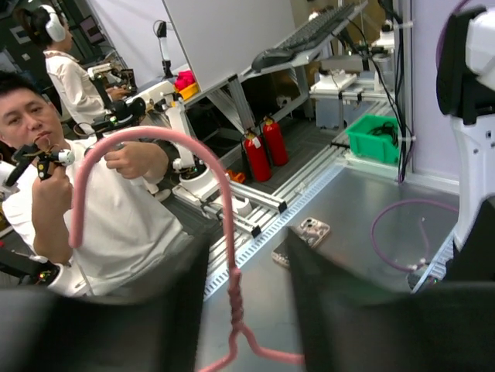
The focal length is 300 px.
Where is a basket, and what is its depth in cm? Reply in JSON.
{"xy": [379, 147], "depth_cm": 87.6}
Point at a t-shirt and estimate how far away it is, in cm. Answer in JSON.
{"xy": [129, 229], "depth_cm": 116.8}
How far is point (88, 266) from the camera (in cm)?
111.5
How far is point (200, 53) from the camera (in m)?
2.115
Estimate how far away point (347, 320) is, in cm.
5.1
